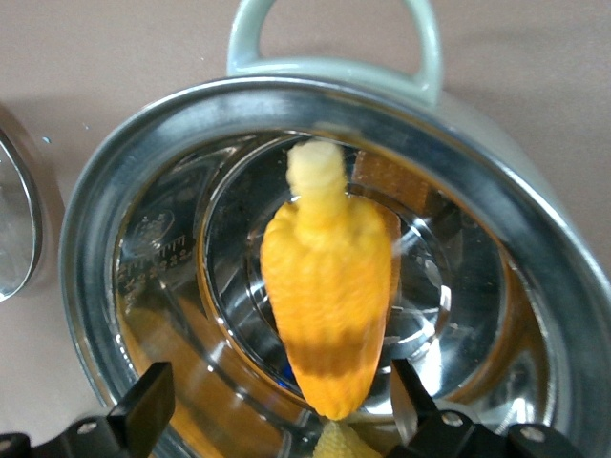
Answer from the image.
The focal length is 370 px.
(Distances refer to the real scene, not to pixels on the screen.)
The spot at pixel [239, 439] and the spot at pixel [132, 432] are 14.2 centimeters apart.
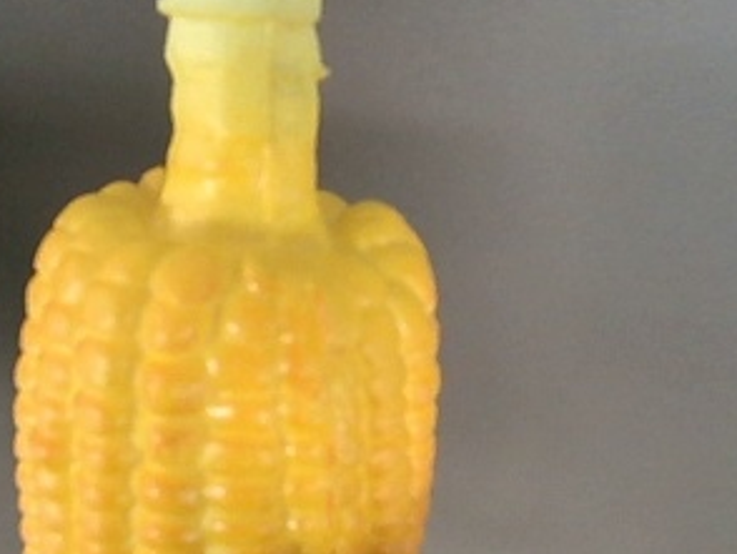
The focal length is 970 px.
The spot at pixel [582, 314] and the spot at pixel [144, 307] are 17.8 centimeters apart.
